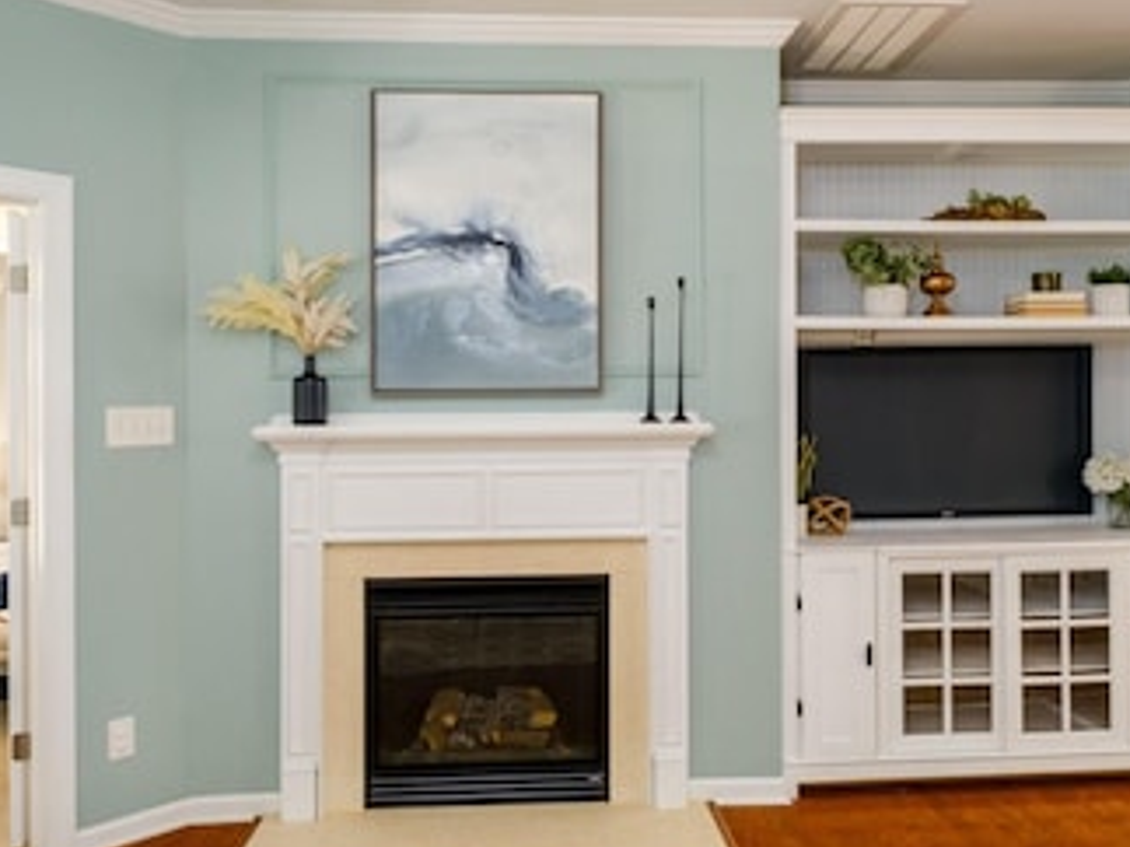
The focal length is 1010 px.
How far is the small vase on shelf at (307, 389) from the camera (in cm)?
329.9
